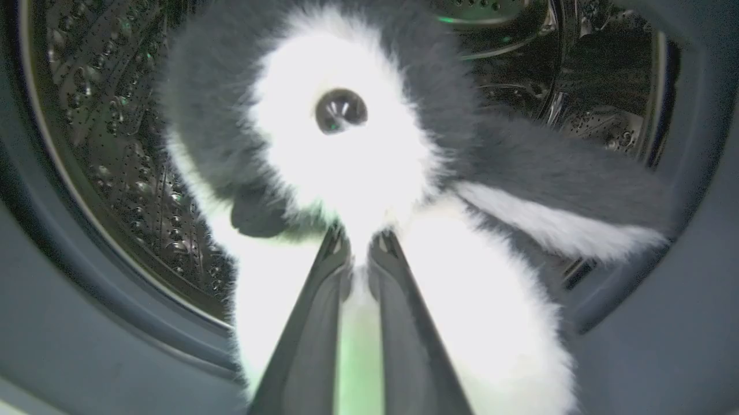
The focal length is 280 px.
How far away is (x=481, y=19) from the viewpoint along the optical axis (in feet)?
1.174

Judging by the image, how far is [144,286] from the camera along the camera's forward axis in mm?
196

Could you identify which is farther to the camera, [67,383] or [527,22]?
[527,22]

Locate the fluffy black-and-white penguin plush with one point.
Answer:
[347, 166]

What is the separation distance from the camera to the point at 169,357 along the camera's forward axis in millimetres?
182

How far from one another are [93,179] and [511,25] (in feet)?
1.535

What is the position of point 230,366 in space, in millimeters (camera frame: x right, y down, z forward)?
(-98, 120, 199)

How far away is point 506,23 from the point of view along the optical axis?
1.186ft

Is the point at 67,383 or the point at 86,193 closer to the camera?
the point at 67,383

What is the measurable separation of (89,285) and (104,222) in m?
0.042

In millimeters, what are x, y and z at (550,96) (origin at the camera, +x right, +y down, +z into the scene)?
(253, -142, 380)

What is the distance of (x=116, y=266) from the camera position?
0.185 metres

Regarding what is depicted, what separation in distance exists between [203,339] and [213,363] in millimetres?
19

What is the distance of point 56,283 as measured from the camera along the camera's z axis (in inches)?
5.89

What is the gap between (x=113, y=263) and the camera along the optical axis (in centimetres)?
18.4

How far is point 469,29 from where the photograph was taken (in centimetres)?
36.6

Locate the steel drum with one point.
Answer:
[116, 144]

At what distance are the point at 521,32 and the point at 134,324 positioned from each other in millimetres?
503

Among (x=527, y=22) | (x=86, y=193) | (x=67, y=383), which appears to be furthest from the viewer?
(x=527, y=22)
